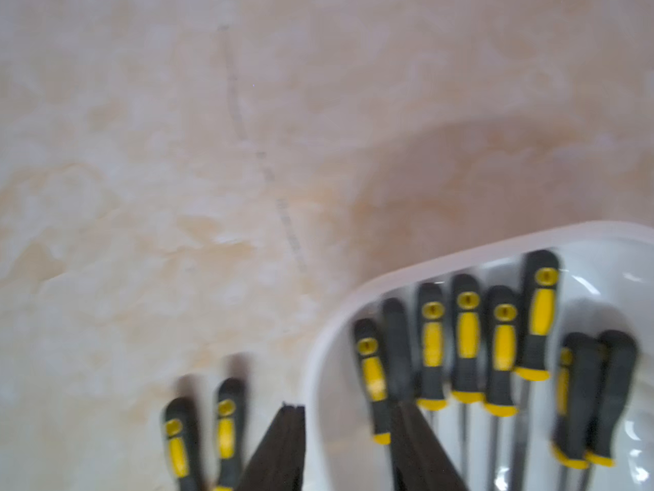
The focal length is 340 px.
the depth at the point at (63, 90) (centimetres)? Roughly is fine.

23 centimetres.

Relative to the camera, is the point at (360, 239) nearer than the point at (280, 422)?

No.

Give the depth of the point at (425, 350) relative to the camera. (Unit: centimetres) Roughly is fine.

18 centimetres.

For this image, determine the depth of the point at (351, 372). (Unit: centimetres) Roughly is fine.

20 centimetres.

Distance of the point at (187, 413) from camera < 10 centimetres?

No.

What's the depth to the point at (489, 383) (centimetres)? Roughly is fine.

18 centimetres.

Say how far the point at (425, 350) is from the point at (489, 383). (Unit: centimetres) Roughly is fine.

4 centimetres.

